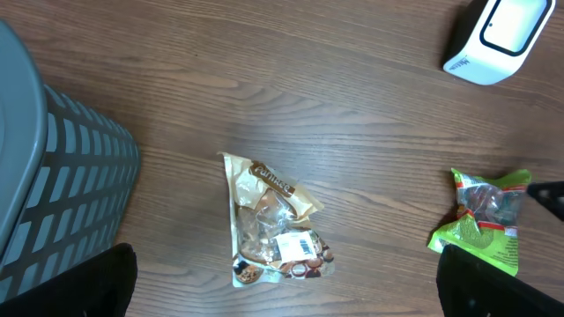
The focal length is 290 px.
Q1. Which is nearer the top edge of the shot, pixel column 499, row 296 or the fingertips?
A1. the fingertips

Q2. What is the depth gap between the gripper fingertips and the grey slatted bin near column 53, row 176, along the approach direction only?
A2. 10.0 cm

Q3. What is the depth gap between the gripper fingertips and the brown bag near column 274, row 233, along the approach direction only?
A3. 23.6 cm

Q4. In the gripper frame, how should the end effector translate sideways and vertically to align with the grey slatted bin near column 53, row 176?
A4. left 15.9 cm / down 2.5 cm

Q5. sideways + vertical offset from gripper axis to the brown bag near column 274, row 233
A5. left 1.2 cm / down 19.1 cm

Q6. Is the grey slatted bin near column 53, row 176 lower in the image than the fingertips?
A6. no

